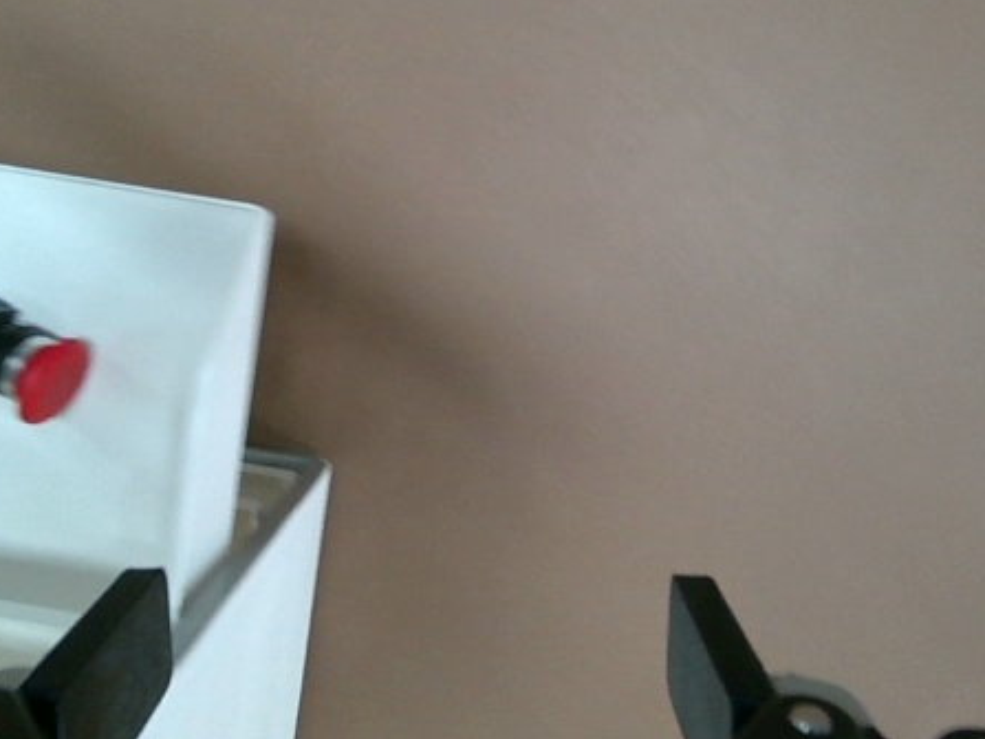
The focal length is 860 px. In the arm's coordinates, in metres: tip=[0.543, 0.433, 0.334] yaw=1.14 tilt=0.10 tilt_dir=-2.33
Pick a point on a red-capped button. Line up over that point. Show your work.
Red-capped button: pixel (53, 371)
Where the gripper would land: (513, 337)
Offset right in the picture ≈ -0.178 m
Offset up in the picture ≈ 0.012 m, ignoring height (the point only appears below the landing spot because of the viewpoint)
Picture right, in the arm's axes = (cos(yaw), sin(yaw)) = (cos(1.14), sin(1.14)) = (0.418, 0.909)
Picture up, in the arm's axes = (-sin(yaw), cos(yaw)) = (-0.909, 0.418)
Move = offset right × picture right + offset up × picture up = -0.178 × (0.418, 0.909) + 0.012 × (-0.909, 0.418) = (-0.085, -0.157) m
New position = tip + move = (0.543, 0.433) + (-0.085, -0.157) = (0.458, 0.276) m
Distance to move = √((-0.085)² + (-0.157)²) = 0.179 m
Lined up before moving (within 0.02 m)? 0.179 ≥ 0.02, so no
